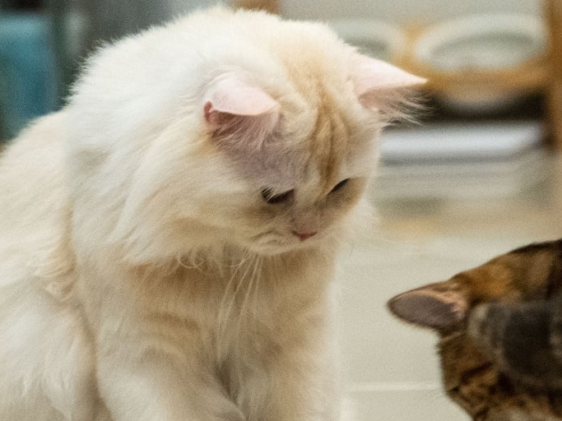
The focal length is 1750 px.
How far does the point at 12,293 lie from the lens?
1940 mm

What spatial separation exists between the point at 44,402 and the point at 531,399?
529mm

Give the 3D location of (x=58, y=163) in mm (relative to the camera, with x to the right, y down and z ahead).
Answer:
(-250, -53, 1976)

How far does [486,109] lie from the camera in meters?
5.39

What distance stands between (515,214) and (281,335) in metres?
2.33

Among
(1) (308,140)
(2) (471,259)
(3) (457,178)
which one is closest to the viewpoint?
(1) (308,140)

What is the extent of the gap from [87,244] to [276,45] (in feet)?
0.94

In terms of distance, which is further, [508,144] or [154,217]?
[508,144]

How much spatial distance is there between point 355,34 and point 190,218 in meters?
3.73

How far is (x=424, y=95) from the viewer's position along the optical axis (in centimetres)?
501

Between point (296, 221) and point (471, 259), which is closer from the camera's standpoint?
point (296, 221)

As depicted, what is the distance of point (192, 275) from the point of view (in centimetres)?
179

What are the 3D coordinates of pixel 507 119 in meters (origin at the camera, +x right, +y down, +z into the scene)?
(0.69, -0.28, 5.37)

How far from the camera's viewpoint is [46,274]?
1.89 m

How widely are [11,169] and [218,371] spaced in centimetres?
37

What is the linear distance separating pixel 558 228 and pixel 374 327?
799mm

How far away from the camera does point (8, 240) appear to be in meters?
1.99

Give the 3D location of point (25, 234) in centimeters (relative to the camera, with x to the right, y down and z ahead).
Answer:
(-29, 3, 196)

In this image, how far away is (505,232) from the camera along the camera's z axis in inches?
152

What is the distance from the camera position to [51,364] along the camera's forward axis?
186cm

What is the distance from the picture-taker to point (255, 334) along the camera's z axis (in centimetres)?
185

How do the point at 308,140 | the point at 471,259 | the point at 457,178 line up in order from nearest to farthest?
1. the point at 308,140
2. the point at 471,259
3. the point at 457,178
